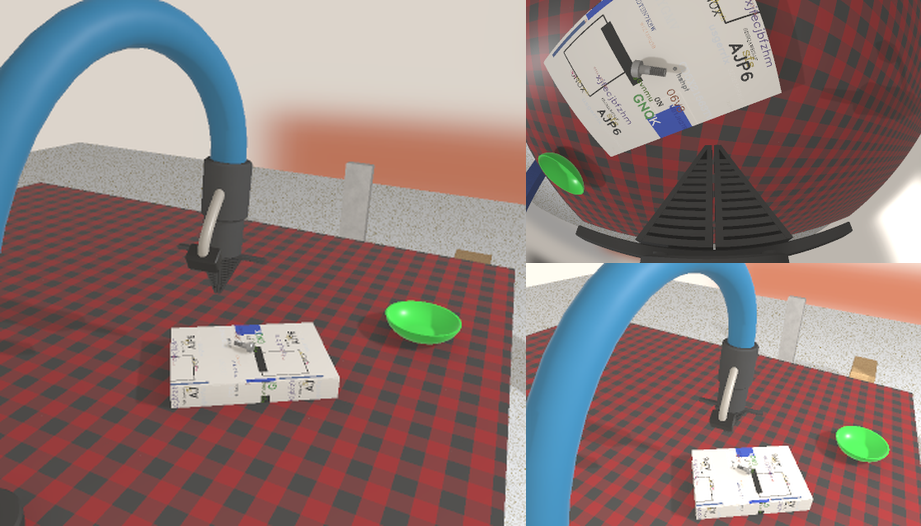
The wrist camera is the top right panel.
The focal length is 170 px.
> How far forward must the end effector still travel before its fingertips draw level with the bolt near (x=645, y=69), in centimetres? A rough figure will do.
6 cm
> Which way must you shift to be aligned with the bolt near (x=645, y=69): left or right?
left
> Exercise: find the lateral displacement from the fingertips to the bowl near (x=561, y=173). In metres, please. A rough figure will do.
left: 0.35 m
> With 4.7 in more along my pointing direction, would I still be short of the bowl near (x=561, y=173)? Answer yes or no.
no
